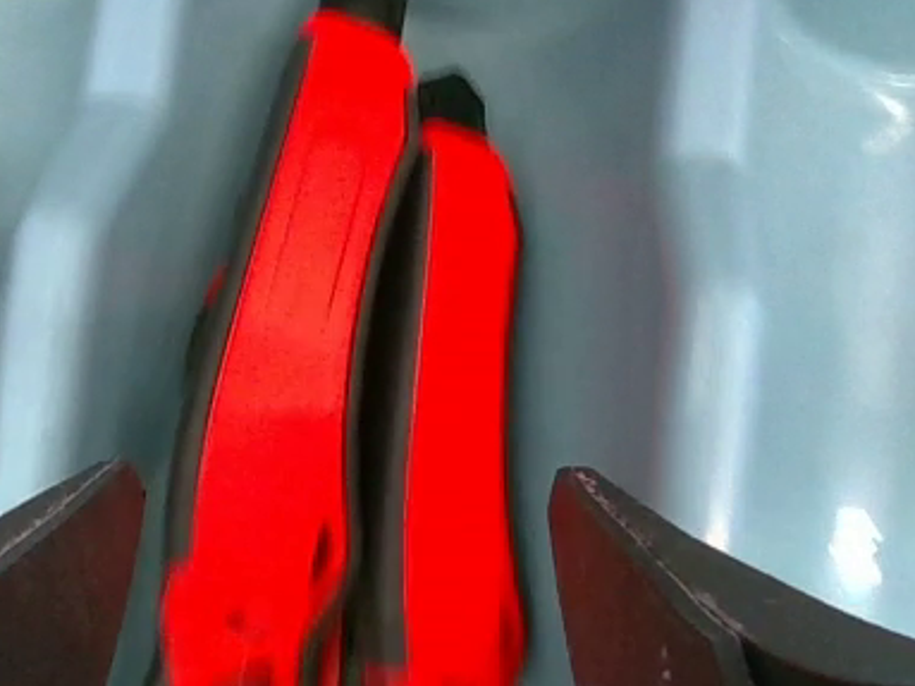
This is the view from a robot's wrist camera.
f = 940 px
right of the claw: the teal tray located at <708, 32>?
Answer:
Yes
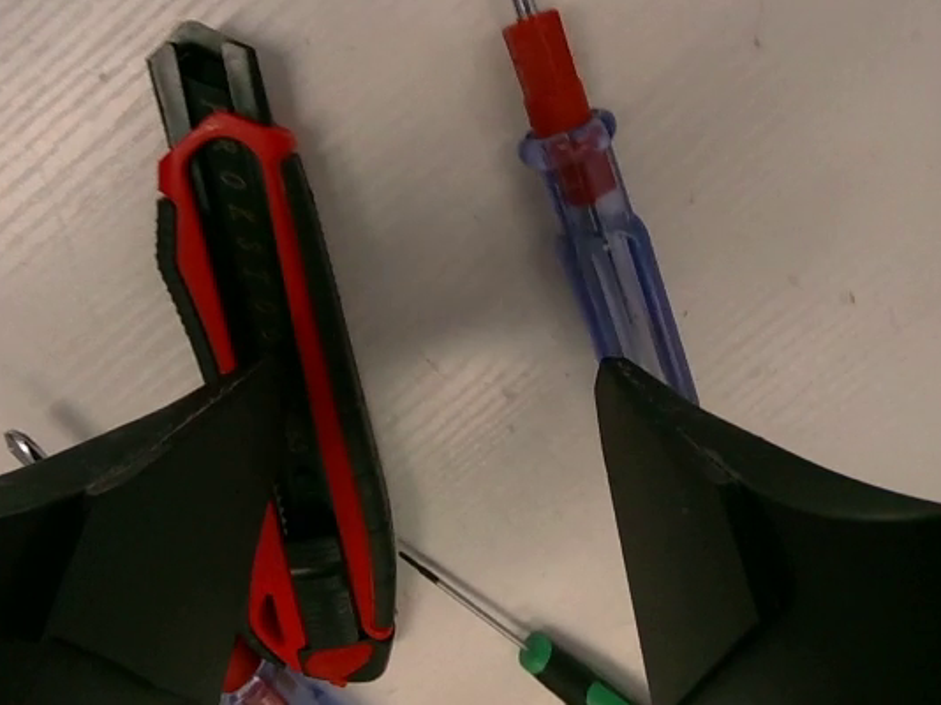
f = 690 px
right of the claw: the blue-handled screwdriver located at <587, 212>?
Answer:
Yes
